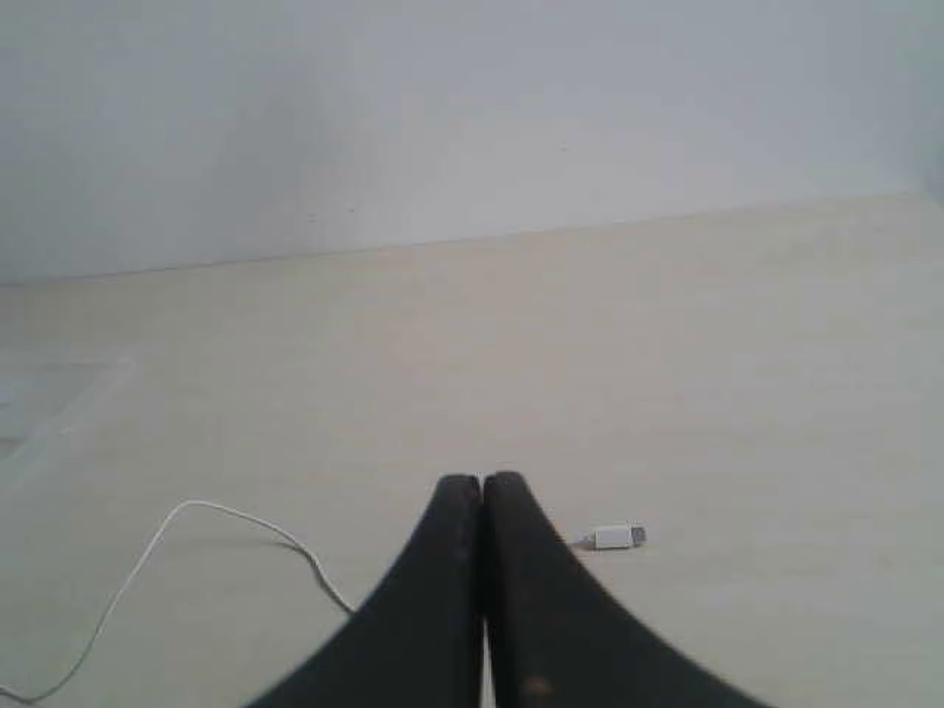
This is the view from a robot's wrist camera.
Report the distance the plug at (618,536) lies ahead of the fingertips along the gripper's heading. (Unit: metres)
0.201
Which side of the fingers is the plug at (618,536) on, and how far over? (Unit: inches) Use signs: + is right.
2.9
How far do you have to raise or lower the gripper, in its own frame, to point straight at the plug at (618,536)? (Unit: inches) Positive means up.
-5.9
